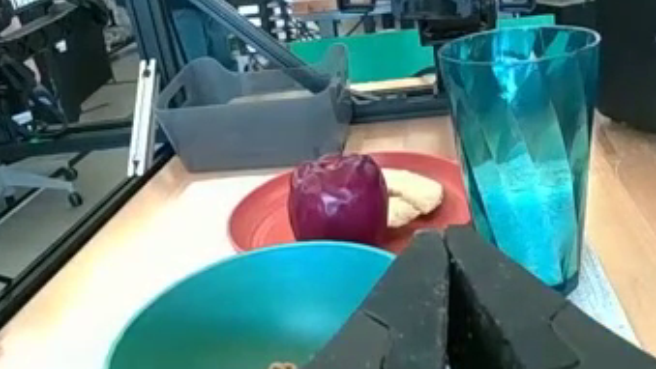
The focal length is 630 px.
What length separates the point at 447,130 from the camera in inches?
27.25

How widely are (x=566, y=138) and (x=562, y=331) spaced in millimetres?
289

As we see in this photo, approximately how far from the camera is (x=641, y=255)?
410mm

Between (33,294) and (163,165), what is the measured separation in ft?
0.85

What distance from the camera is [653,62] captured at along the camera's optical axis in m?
0.55

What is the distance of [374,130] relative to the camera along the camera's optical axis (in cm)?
73.3

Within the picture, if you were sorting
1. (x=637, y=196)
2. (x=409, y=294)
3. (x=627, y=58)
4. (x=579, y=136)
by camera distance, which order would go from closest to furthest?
1. (x=409, y=294)
2. (x=579, y=136)
3. (x=637, y=196)
4. (x=627, y=58)

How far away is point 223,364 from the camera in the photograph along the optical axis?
1.143 feet

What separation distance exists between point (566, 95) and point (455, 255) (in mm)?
261

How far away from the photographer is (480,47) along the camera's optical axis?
37.6 centimetres

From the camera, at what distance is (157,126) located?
0.77m

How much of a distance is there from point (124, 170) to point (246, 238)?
0.30 meters

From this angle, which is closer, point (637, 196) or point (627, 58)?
point (637, 196)

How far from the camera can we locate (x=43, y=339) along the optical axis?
44.4 centimetres

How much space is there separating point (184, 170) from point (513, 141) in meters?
0.46

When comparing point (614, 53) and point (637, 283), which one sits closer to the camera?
point (637, 283)

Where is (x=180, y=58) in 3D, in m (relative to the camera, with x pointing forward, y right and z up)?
(0.776, -0.179, 0.155)

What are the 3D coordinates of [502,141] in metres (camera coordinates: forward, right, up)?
(0.338, 0.096, 0.024)

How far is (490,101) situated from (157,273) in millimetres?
302

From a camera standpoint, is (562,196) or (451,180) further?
(451,180)

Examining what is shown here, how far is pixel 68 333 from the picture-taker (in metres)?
0.45

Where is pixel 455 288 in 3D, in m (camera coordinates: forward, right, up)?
(0.086, 0.018, -0.014)

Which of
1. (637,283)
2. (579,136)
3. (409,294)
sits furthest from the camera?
(637,283)
